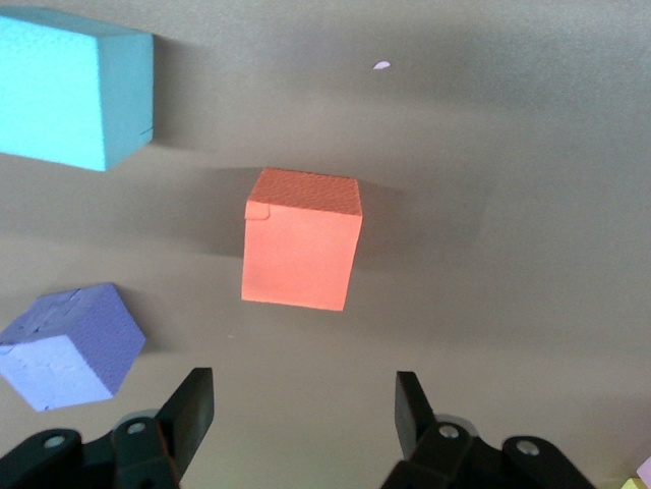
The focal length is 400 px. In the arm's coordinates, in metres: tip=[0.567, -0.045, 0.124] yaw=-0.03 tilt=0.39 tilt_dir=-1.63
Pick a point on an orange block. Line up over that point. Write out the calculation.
Orange block: at (303, 216)
Where the gripper would land: (311, 300)
Error right in the image ≈ -0.002 m
Error up in the image ≈ 0.053 m
Image right, in the arm's axes = (cos(yaw), sin(yaw)) = (cos(-0.03), sin(-0.03)) = (1.000, -0.030)
Image up, in the arm's axes = (-sin(yaw), cos(yaw)) = (0.030, 1.000)
Move = error right · image right + error up · image up = -0.002 · (1.000, -0.030) + 0.053 · (0.030, 1.000) = (0.000, 0.053) m
Target = tip + move = (0.567, -0.045) + (0.000, 0.053) = (0.567, 0.008) m
Distance to move = √(0.000² + 0.053²) = 0.053 m
Already lined up (within 0.02 m)? 0.053 ≥ 0.02, so no
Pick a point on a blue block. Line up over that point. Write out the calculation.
Blue block: at (75, 73)
Where the gripper would land: (311, 300)
Error right in the image ≈ -0.096 m
Error up in the image ≈ 0.123 m
Image right, in the arm's axes = (cos(yaw), sin(yaw)) = (cos(-0.03), sin(-0.03)) = (1.000, -0.030)
Image up, in the arm's axes = (-sin(yaw), cos(yaw)) = (0.030, 1.000)
Move = error right · image right + error up · image up = -0.096 · (1.000, -0.030) + 0.123 · (0.030, 1.000) = (-0.092, 0.126) m
Target = tip + move = (0.567, -0.045) + (-0.092, 0.126) = (0.475, 0.081) m
Distance to move = √((-0.092)² + 0.126²) = 0.156 m
Already lined up (within 0.02 m)? 0.156 ≥ 0.02, so no
